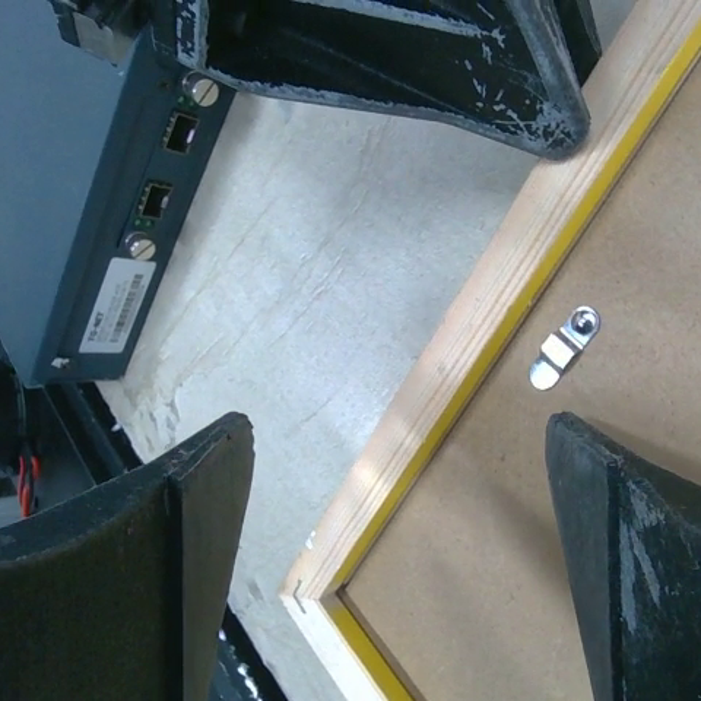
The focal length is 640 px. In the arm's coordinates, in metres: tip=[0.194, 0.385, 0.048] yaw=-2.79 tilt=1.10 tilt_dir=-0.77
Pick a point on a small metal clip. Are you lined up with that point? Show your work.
Small metal clip: at (568, 339)
Where the gripper would land if lowered straight down: (455, 421)
Offset right in the image ≈ 0.030 m
Offset up in the image ≈ 0.021 m
Image right, in the arm's axes = (cos(yaw), sin(yaw)) = (cos(-2.79), sin(-2.79)) = (-0.939, -0.344)
Image up, in the arm's axes = (-sin(yaw), cos(yaw)) = (0.344, -0.939)
Move = offset right × image right + offset up × image up = 0.030 × (-0.939, -0.344) + 0.021 × (0.344, -0.939) = (-0.021, -0.030) m
New position = tip + move = (0.194, 0.385) + (-0.021, -0.030) = (0.173, 0.355) m
Length of the move = √((-0.021)² + (-0.030)²) = 0.037 m
Lined up (within 0.02 m)? 0.037 ≥ 0.02, so no
